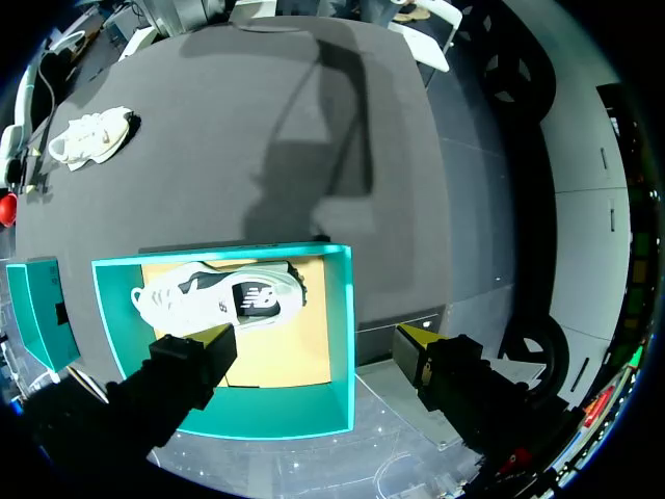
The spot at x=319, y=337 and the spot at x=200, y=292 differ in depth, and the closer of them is the spot at x=200, y=292.
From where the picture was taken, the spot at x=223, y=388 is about 34.8cm away.
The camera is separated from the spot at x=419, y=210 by 41.1cm.
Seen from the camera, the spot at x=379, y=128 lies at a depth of 38.8cm.
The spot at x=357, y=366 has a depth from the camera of 40.6cm.
